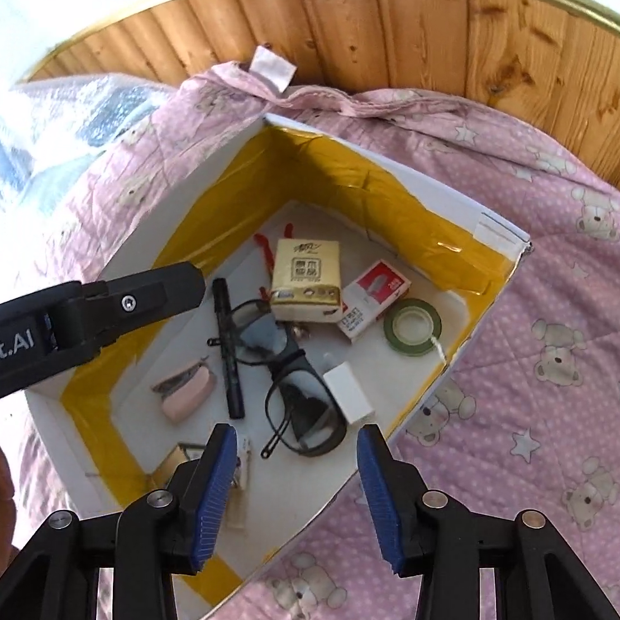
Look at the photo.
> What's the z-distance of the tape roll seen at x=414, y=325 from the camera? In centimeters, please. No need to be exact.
27
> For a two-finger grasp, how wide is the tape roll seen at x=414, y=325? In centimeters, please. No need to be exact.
5
